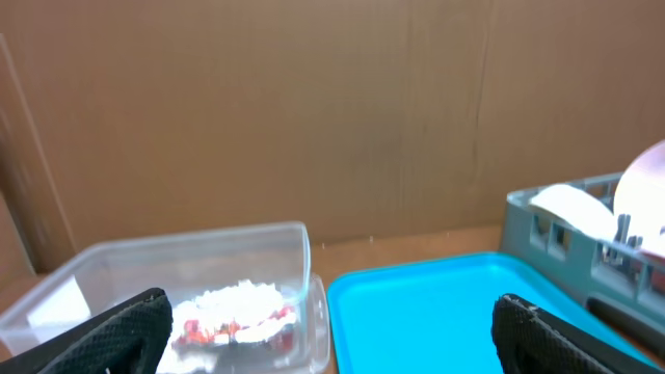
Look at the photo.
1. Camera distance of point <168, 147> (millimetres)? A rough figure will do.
Approximately 588 mm
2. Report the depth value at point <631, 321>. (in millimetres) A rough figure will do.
Approximately 379 mm
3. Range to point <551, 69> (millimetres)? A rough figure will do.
Approximately 597 mm
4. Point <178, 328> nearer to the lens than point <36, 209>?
Yes
